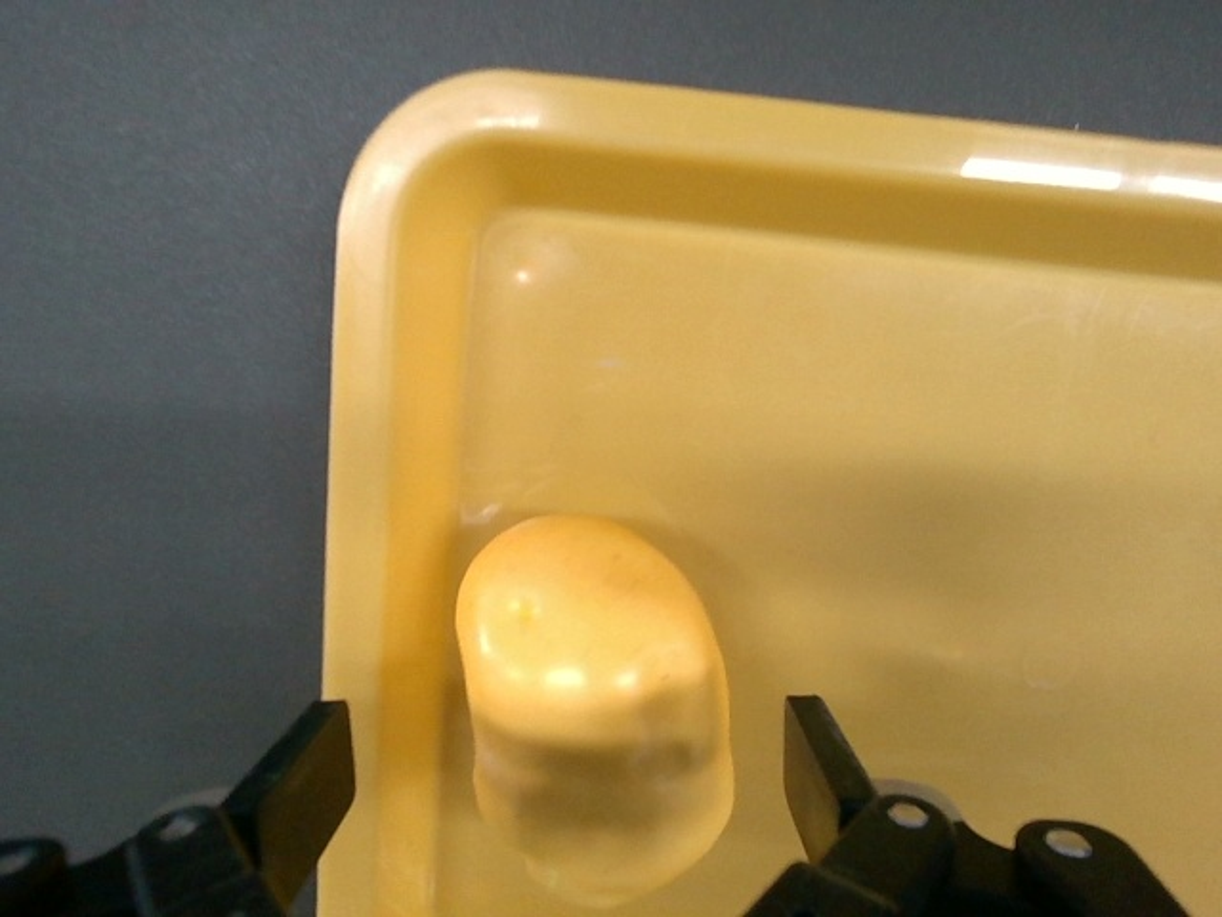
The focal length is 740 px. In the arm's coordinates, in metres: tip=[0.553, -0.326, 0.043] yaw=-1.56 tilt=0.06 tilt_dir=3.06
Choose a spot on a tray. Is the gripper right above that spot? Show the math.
Tray: pixel (884, 363)
Where the gripper would land: (570, 746)
Offset right in the picture ≈ 0.082 m
Offset up in the picture ≈ 0.083 m
Picture right, in the arm's axes = (cos(yaw), sin(yaw)) = (cos(-1.56), sin(-1.56)) = (0.011, -1.000)
Picture up, in the arm's axes = (-sin(yaw), cos(yaw)) = (1.000, 0.011)
Move = offset right × picture right + offset up × picture up = 0.082 × (0.011, -1.000) + 0.083 × (1.000, 0.011) = (0.084, -0.081) m
New position = tip + move = (0.553, -0.326) + (0.084, -0.081) = (0.637, -0.407) m
Distance to move = √(0.084² + (-0.081)²) = 0.117 m
Lined up (within 0.02 m)? 0.117 ≥ 0.02, so no
